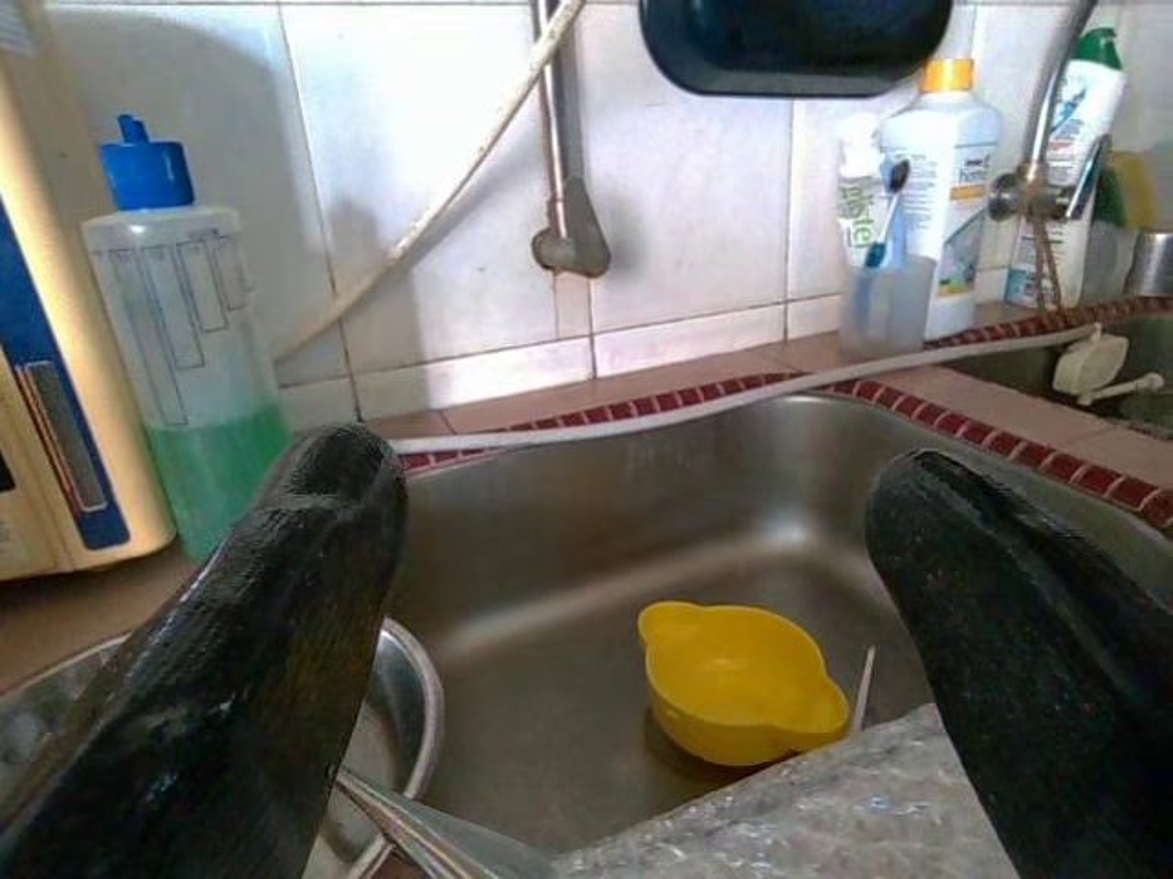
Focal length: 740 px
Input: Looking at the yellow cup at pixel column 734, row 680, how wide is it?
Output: roughly 10.5 centimeters
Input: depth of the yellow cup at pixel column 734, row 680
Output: roughly 44.9 centimeters
